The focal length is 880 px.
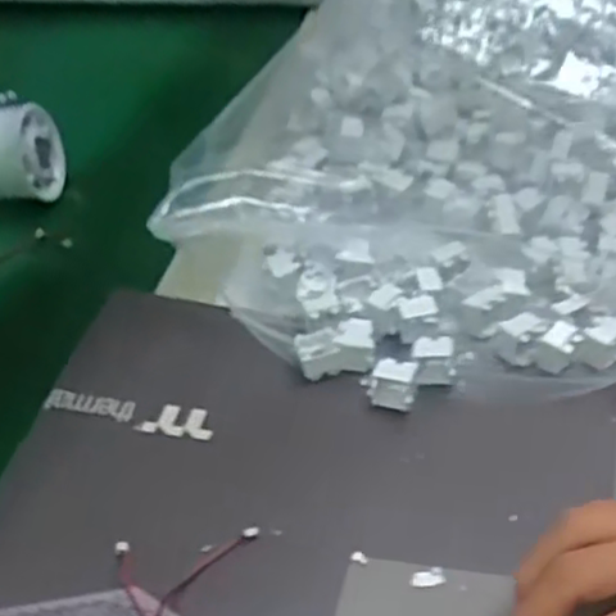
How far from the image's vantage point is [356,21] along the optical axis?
57.9 cm

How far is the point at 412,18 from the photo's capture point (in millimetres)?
566

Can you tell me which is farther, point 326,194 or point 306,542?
point 326,194

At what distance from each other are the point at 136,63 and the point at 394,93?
16.62 inches

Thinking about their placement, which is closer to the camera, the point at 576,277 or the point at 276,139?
the point at 576,277

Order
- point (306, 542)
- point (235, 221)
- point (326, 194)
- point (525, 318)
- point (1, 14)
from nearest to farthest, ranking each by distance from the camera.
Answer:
point (306, 542), point (525, 318), point (235, 221), point (326, 194), point (1, 14)

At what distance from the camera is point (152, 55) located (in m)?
0.890

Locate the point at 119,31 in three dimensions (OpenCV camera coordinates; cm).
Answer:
(-16.2, -24.2, 86.1)

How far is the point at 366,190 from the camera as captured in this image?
0.540 metres

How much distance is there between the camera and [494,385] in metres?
0.430

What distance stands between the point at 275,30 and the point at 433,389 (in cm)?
46.4

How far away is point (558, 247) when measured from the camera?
1.566ft

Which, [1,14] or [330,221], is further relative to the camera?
[1,14]

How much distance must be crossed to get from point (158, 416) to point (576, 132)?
282mm

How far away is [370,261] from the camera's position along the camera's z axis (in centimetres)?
49.3

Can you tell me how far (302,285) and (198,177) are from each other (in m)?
0.076

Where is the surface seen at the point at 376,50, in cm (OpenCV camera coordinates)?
(4.5, -15.7, 56.7)

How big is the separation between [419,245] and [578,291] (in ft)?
0.312

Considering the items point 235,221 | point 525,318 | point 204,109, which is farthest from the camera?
point 204,109

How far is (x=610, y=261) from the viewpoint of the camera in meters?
0.467

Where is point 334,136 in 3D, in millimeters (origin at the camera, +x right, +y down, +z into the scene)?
(18, -104, 565)

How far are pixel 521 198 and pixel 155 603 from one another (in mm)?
304

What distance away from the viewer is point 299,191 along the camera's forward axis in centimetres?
53.2
